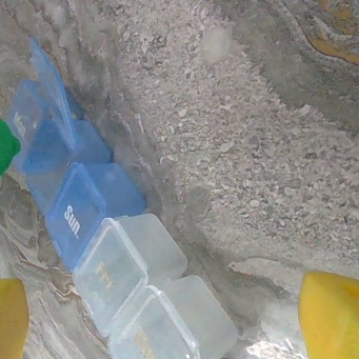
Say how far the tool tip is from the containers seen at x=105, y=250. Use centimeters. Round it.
Close to 6 cm.
